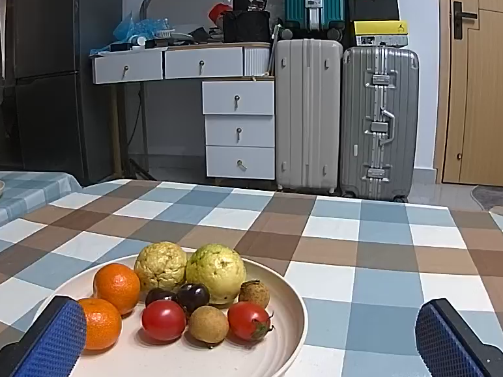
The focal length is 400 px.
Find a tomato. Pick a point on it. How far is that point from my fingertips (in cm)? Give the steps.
Where the fingertips would meet: at (254, 302), depth ~ 12.9 cm
Tomato: at (161, 318), depth ~ 27.1 cm
Ahead = object depth - fingertip depth = 27.1 - 12.9 = 14.2 cm
Right of the fingertips ~ -6.5 cm
Down from the fingertips ~ 5.4 cm
Total distance = sqrt(ahead**2 + right**2 + down**2) = sqrt(14.2**2 + (-6.5)**2 + 5.4**2) = 16.5 cm
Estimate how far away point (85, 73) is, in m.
2.257
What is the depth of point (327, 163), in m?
2.011
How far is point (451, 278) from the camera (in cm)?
36.0
